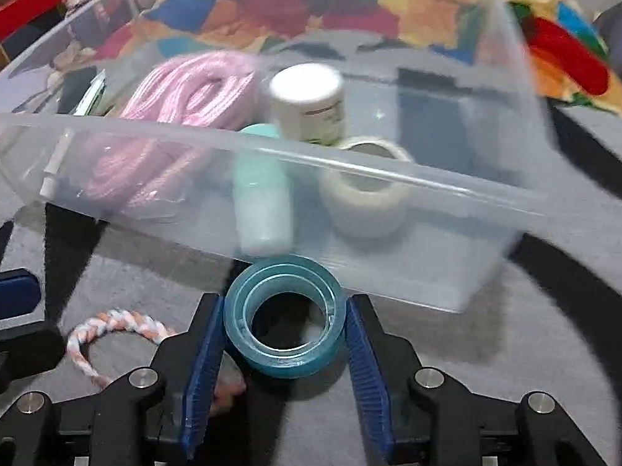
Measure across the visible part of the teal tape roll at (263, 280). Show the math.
Real size ≈ 4.0 cm
Edges: (271, 375), (295, 256)
Apparent size = sqrt((295 - 271)^2 + (375 - 256)^2) = 121 px
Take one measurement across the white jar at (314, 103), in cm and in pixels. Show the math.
Real size ≈ 2.8 cm
Edges: (272, 105), (342, 103)
Apparent size = sqrt((342 - 272)^2 + (105 - 103)^2) = 70 px
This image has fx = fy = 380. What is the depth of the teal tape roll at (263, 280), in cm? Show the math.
Distance = focal length * real size / apparent size = 380 * 4.0 / 121 = 12.6 cm
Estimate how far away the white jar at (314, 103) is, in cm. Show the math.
Distance = focal length * real size / apparent size = 380 * 2.8 / 70 = 15.2 cm
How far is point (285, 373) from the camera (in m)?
0.114
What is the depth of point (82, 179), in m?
0.151
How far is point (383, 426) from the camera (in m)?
0.069
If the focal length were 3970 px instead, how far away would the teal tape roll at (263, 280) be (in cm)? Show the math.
Distance = focal length * real size / apparent size = 3970 * 4.0 / 121 = 131.2 cm
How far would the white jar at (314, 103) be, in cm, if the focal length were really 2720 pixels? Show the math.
Distance = focal length * real size / apparent size = 2720 * 2.8 / 70 = 108.8 cm
